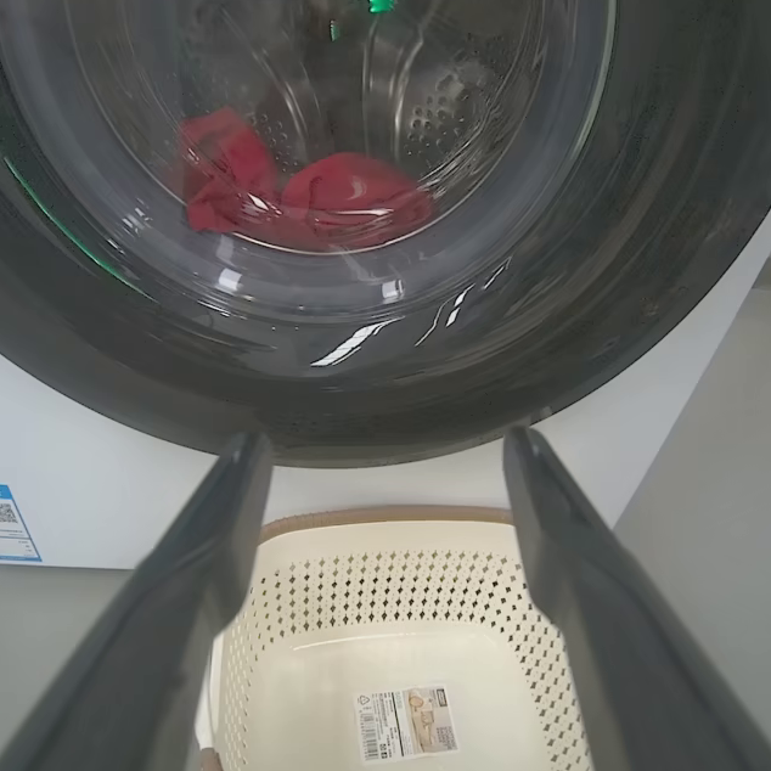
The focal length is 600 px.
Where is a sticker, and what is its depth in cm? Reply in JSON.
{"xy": [400, 718], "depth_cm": 48.7}
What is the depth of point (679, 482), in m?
0.76
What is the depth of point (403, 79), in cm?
37.8
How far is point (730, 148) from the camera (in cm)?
28.6
